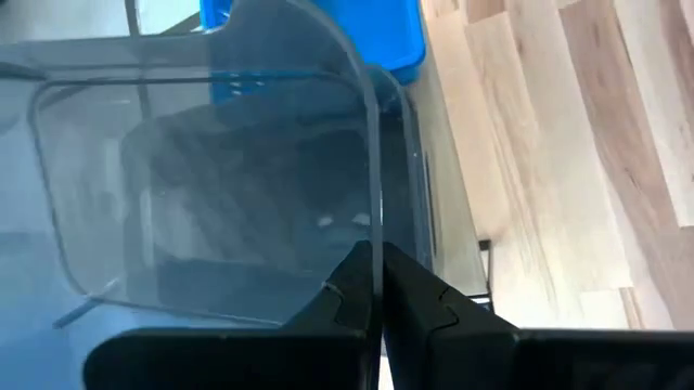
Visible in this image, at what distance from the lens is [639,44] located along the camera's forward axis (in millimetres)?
323

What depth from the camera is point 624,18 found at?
1.076 ft

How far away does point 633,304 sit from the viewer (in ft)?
1.051

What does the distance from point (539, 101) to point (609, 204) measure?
4.73 inches

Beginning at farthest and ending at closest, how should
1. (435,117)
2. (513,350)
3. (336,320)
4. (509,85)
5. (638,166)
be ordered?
(509,85), (638,166), (435,117), (336,320), (513,350)

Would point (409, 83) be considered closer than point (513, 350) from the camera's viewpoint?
No

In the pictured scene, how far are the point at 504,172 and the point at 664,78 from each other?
0.513ft

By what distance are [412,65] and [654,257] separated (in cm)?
28.7

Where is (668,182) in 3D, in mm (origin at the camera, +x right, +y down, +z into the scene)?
(287, -14, 312)

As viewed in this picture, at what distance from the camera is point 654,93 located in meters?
0.318

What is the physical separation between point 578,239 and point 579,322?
0.080 meters

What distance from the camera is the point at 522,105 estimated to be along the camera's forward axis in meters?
0.362

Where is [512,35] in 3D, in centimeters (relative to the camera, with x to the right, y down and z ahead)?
(17.1, -17.2, 36.7)

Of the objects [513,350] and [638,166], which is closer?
[513,350]

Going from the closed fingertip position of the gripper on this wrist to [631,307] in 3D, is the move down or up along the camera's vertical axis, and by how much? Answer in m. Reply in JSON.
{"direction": "down", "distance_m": 0.082}

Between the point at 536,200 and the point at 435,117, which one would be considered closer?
the point at 435,117

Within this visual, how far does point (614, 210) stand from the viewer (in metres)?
0.328

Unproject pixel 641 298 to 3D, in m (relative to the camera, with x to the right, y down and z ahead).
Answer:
(0.268, 0.092, 0.318)

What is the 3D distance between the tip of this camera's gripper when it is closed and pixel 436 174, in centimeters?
15.6

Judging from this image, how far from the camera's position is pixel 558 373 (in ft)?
0.119

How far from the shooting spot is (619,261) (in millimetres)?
326

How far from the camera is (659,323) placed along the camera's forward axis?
12.31 inches

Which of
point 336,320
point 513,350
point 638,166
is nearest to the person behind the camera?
point 513,350

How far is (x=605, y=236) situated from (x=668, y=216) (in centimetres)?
5.1

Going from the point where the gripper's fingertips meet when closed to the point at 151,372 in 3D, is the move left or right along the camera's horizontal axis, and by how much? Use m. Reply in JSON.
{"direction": "left", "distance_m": 0.030}

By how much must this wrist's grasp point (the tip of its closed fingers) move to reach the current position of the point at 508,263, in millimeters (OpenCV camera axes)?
(155, 49, 255)

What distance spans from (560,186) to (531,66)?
0.127 m
